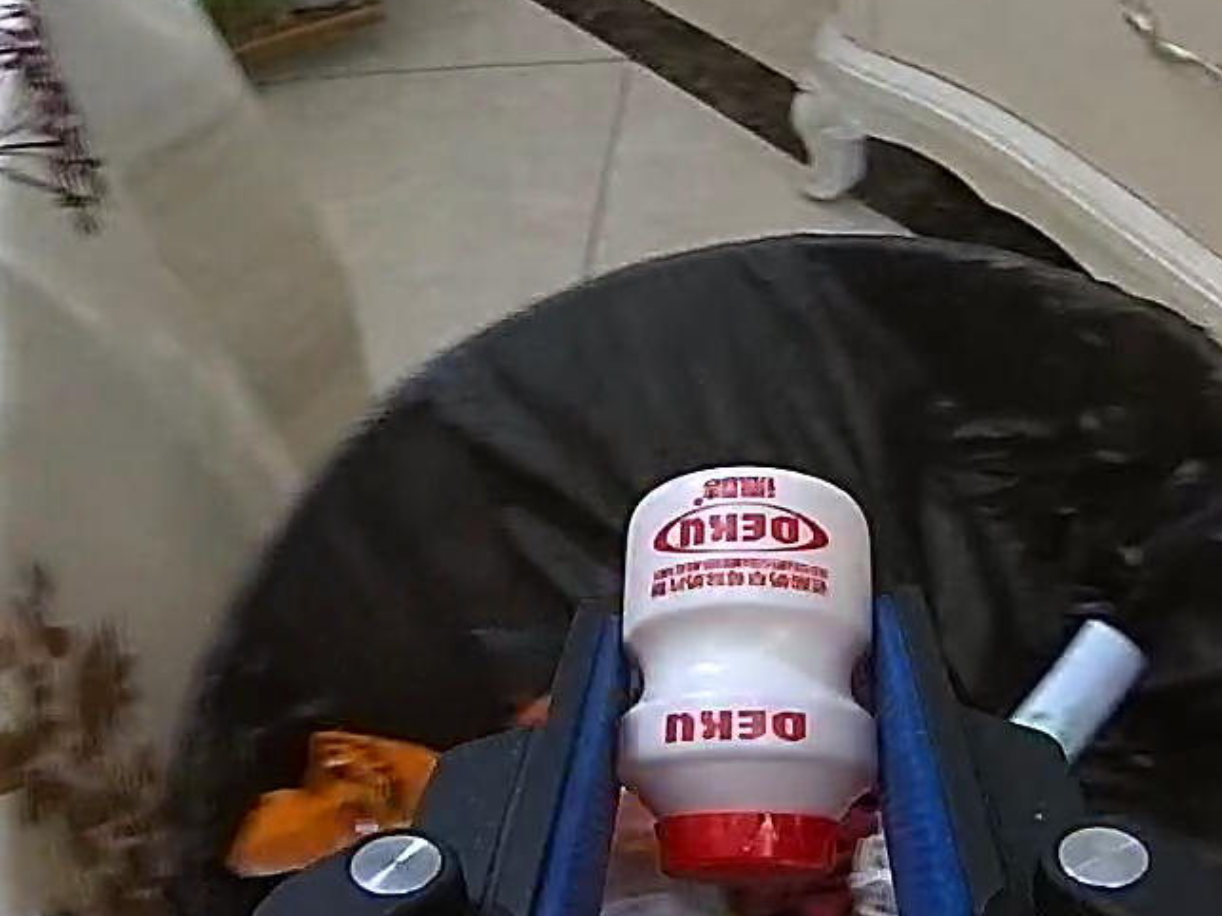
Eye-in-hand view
> With the gripper at the image centre, which of its sides is less likely to bump the black-lined bin at (1205, 403), left or right?
left
> Should the camera swing left or right to carry the black-lined bin at (1205, 403) away from the centre of the view?
left
